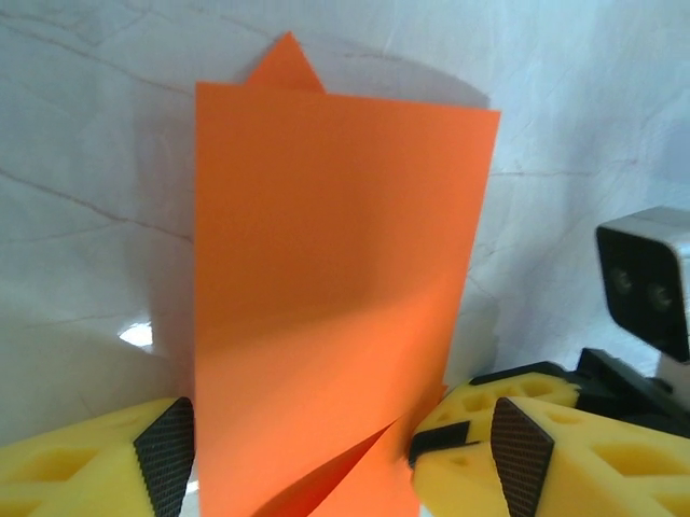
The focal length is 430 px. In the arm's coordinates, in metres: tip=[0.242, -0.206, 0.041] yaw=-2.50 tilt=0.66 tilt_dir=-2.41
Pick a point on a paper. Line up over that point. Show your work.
Paper: at (335, 292)
Where the gripper would land: (298, 379)
Gap right in the image ≈ 0.011 m
Gap up in the image ≈ 0.020 m
Image right, in the arm's axes = (cos(yaw), sin(yaw)) = (cos(-2.50), sin(-2.50)) = (-0.801, -0.598)
Image up, in the arm's axes = (-sin(yaw), cos(yaw)) = (0.598, -0.801)
Move = gap right × image right + gap up × image up = 0.011 × (-0.801, -0.598) + 0.020 × (0.598, -0.801) = (0.003, -0.023) m
Target = tip + move = (0.242, -0.206) + (0.003, -0.023) = (0.245, -0.229) m
Distance to move = √(0.003² + (-0.023)²) = 0.023 m
Already lined up (within 0.02 m)? 0.023 ≥ 0.02, so no
